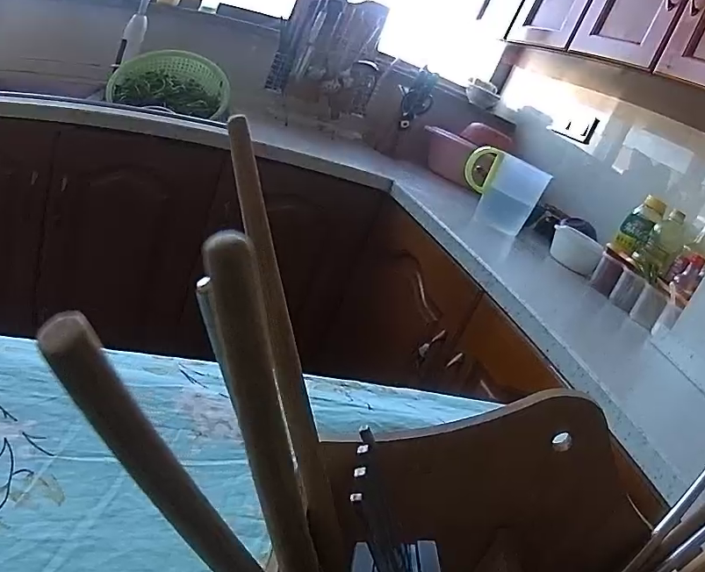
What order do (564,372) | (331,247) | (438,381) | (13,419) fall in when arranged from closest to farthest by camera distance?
(13,419) < (564,372) < (438,381) < (331,247)

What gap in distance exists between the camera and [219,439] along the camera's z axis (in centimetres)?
34.9

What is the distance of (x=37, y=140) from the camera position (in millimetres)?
1025

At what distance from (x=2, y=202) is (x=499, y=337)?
1.068 meters

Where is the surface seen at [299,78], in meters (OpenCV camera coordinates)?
(-0.162, -0.633, 1.586)

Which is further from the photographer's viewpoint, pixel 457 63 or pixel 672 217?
pixel 457 63

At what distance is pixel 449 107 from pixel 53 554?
1.772 m

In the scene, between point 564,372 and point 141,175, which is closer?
point 564,372

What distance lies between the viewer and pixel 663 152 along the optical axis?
1.256 meters

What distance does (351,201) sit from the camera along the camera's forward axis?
1285 millimetres

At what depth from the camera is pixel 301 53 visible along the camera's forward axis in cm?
155.7

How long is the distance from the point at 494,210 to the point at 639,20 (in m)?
0.630

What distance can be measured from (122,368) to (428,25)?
1783mm

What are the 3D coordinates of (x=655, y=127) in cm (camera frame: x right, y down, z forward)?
(78.5, -47.1, 129.5)

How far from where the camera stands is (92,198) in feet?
3.669

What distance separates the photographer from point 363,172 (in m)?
1.262

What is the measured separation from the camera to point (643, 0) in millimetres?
1112
